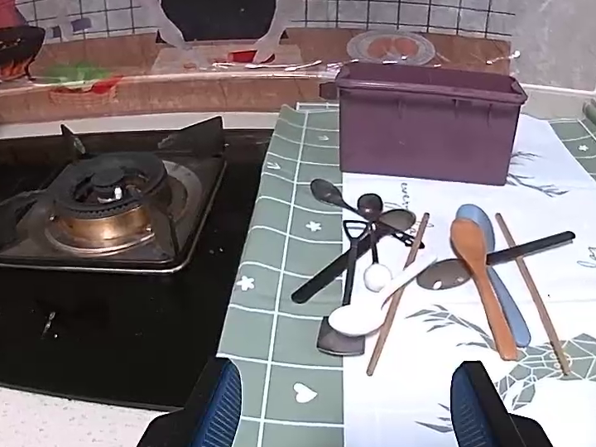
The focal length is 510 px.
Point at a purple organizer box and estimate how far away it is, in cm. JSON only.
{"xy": [407, 121], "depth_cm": 50.7}
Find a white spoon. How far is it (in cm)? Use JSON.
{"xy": [357, 319], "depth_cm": 35.5}
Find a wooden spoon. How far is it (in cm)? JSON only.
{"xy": [467, 237], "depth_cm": 42.6}
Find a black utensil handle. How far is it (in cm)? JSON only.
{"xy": [564, 237], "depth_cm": 44.6}
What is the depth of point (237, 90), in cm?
67.3
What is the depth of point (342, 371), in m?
0.327
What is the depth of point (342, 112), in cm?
51.3
